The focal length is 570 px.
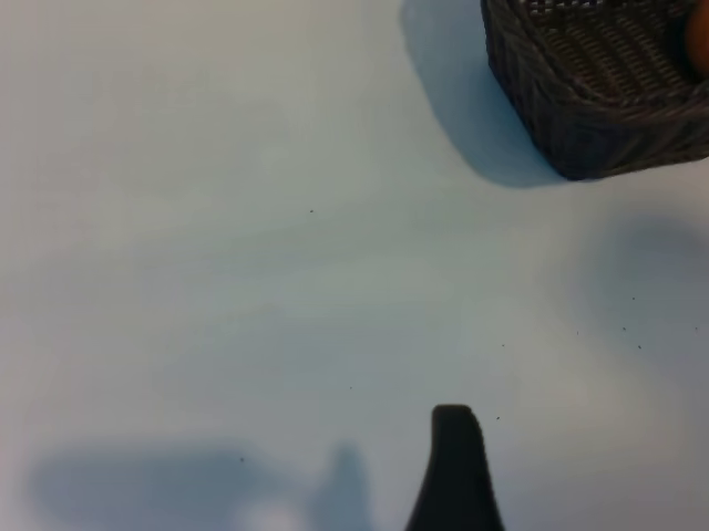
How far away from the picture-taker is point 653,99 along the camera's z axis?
332mm

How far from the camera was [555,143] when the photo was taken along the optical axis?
1.275 ft

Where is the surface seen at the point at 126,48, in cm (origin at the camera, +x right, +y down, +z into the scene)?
(-20.0, -17.4, 49.3)

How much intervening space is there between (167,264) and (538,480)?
0.863ft

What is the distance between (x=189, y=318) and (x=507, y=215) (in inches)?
8.97

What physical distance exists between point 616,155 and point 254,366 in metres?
0.271

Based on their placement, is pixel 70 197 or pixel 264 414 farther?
pixel 70 197

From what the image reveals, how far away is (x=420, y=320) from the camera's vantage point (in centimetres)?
36.2

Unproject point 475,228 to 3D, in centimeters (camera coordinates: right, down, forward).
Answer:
(8.0, -1.6, 40.3)

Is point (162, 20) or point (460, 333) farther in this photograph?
point (162, 20)

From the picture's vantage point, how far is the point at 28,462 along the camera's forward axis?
0.311 m

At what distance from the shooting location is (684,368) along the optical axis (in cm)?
34.5

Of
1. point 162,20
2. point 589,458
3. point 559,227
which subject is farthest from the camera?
point 162,20

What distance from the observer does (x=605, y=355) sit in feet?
1.146

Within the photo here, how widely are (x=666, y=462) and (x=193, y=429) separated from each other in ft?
0.851

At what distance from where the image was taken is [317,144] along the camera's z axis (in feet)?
1.454

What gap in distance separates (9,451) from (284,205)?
0.220 m

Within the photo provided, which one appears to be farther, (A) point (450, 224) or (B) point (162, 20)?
(B) point (162, 20)

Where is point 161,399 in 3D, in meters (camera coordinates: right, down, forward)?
(-0.116, 0.086, 0.332)

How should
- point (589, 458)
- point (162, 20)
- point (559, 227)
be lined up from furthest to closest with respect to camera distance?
point (162, 20) > point (559, 227) > point (589, 458)

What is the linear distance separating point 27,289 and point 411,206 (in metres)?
0.262

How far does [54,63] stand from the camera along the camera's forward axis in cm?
48.3

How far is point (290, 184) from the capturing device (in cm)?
42.3
